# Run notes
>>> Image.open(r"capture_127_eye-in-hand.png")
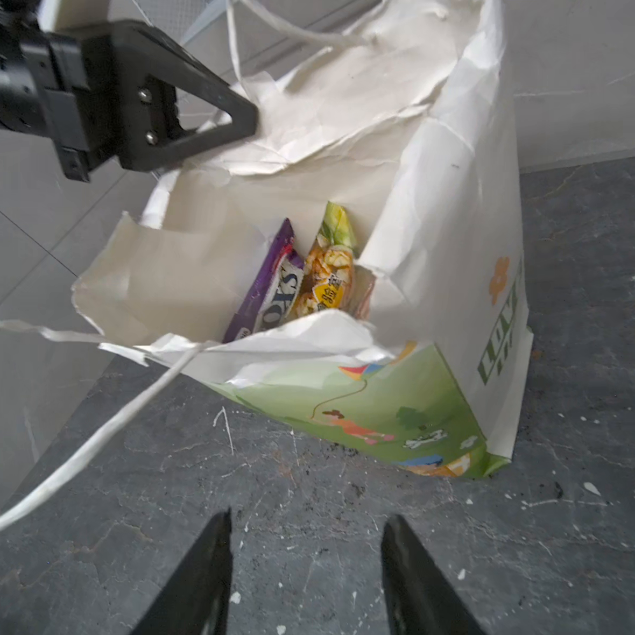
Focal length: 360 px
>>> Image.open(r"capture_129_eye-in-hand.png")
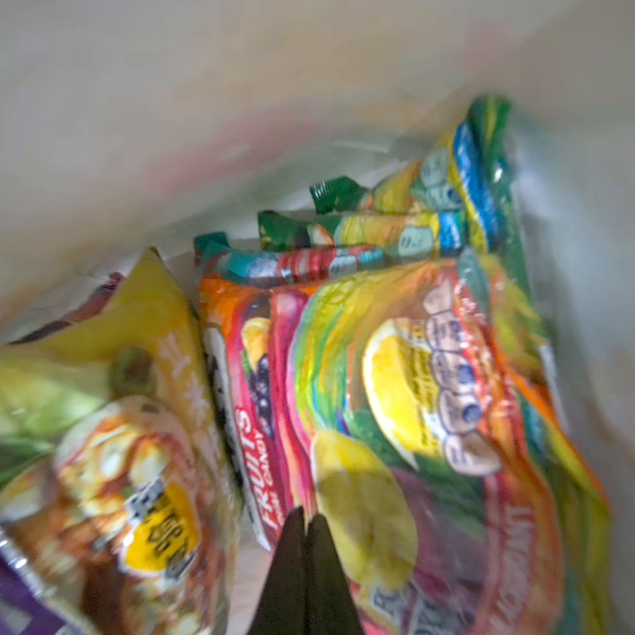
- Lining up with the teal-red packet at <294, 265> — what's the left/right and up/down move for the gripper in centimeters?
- 0.3cm left / 4.9cm up
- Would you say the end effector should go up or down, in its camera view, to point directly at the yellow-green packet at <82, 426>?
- up
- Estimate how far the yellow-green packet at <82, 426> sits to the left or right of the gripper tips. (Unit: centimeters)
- 5.4cm left
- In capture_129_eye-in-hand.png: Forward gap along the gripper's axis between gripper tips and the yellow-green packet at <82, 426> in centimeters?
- approximately 0.7cm
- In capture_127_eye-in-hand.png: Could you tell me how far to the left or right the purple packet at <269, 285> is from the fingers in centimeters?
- 2.7cm left
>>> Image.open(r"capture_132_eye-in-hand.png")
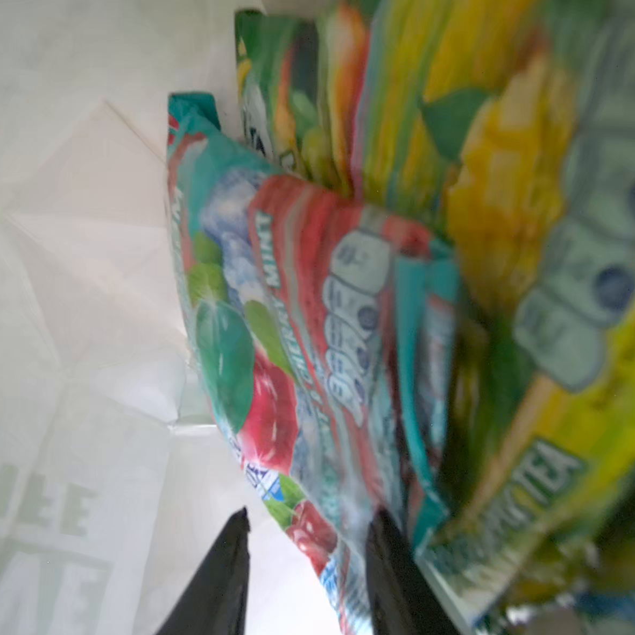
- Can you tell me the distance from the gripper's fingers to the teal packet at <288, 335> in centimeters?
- approximately 4.8cm
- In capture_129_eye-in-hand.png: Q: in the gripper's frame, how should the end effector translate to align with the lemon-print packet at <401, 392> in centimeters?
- 2.1cm right / 4.1cm up
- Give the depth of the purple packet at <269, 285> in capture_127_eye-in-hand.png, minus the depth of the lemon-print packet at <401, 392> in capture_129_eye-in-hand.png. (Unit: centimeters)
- 20.6cm
